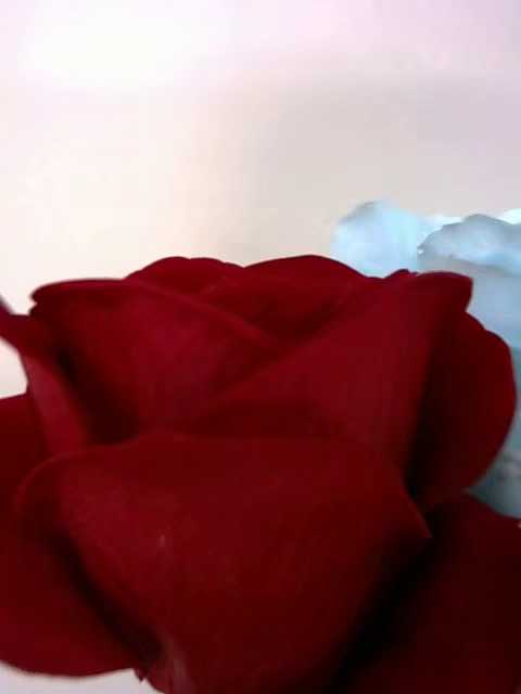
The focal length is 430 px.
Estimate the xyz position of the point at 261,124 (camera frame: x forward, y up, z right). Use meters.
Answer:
(0.141, 0.075, 0.001)

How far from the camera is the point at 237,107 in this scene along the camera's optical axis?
0.465ft

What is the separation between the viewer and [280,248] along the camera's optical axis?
0.144m

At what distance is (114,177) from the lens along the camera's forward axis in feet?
0.480

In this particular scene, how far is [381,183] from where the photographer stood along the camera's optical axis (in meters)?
0.140

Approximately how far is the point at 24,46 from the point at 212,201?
0.085m

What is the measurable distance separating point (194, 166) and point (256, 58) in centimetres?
4.1

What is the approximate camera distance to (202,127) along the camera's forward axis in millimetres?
143

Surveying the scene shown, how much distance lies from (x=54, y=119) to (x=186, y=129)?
0.153ft

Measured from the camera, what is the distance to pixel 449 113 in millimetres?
137

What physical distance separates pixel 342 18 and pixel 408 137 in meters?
0.043

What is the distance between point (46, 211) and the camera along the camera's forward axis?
15.0cm

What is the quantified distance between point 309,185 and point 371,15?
0.185 feet

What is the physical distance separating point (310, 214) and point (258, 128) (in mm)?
34

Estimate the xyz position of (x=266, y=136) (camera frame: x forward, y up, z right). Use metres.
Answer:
(0.142, 0.071, 0.003)

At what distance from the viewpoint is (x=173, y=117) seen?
0.471ft

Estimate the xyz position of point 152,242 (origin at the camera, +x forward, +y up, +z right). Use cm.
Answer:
(14.7, 3.6, -3.7)

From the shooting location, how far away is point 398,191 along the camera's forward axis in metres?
0.139
